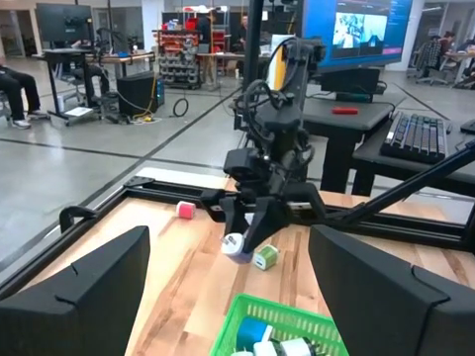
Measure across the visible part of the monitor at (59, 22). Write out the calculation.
True size ≈ 61.8 cm
Edges: (38, 22), (91, 22)
Size in pixels = 91 − 38 = 53 px
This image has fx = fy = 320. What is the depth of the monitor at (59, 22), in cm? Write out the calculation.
Depth = focal length × true size ÷ size in pixels = 320 × 61.8 ÷ 53 = 373.1 cm
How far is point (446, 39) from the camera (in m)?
5.043
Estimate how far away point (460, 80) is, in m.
5.246
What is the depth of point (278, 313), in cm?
40.5
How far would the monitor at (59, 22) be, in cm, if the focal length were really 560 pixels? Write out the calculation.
Depth = focal length × true size ÷ size in pixels = 560 × 61.8 ÷ 53 = 653.0 cm
